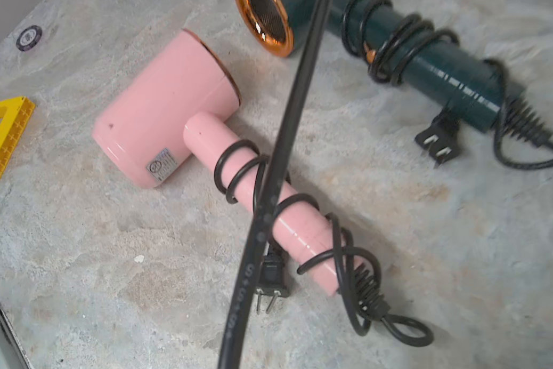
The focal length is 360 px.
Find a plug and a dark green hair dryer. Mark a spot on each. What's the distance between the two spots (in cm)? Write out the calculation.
Plug: at (437, 138), depth ≈ 25.2 cm
Dark green hair dryer: at (409, 52), depth ≈ 25.3 cm
Difference in the image plane ≈ 6.0 cm
Depth difference = 25.3 − 25.2 = 0.1 cm
Distance = √(difference in the image plane² + depth difference²) = √(6.0² + 0.1²) = 6.0 cm
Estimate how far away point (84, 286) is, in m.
0.325
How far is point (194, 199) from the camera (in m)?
0.320
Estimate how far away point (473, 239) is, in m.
0.240
